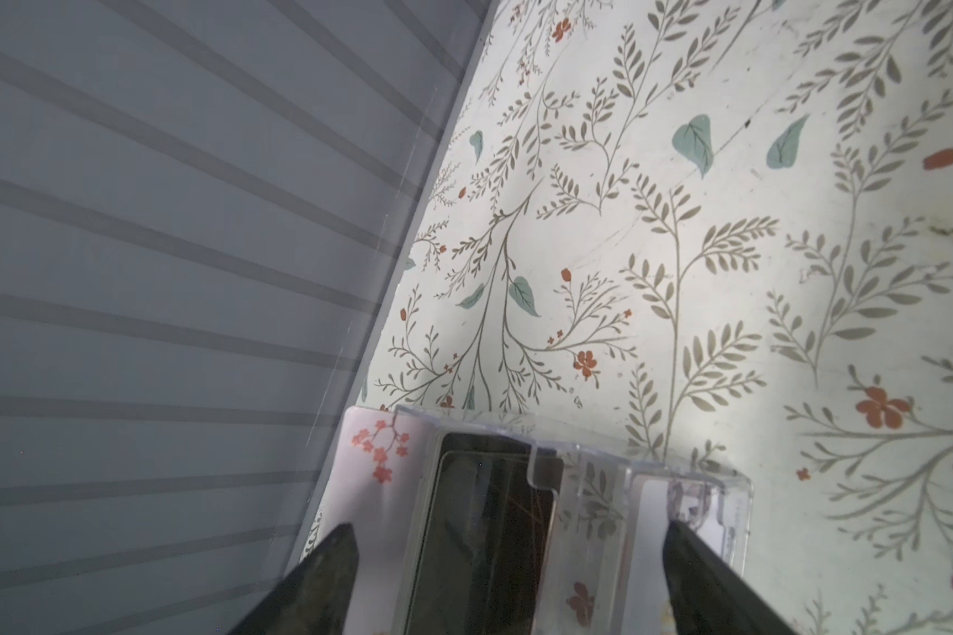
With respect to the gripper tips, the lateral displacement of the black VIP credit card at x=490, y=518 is 0.4 centimetres to the left.
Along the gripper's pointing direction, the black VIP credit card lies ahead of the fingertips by 2.2 centimetres.
